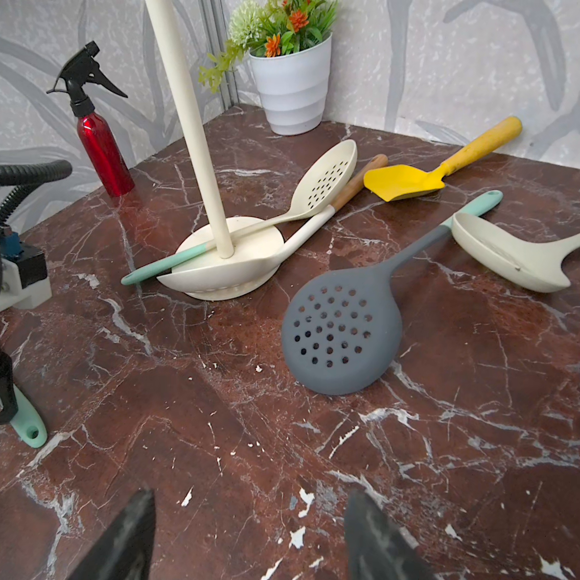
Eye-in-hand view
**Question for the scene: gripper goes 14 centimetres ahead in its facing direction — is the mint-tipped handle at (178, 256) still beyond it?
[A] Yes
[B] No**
A

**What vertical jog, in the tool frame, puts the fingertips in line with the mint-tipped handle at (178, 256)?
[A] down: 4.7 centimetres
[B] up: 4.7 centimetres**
A

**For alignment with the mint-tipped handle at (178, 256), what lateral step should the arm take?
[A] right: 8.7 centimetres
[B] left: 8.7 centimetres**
B

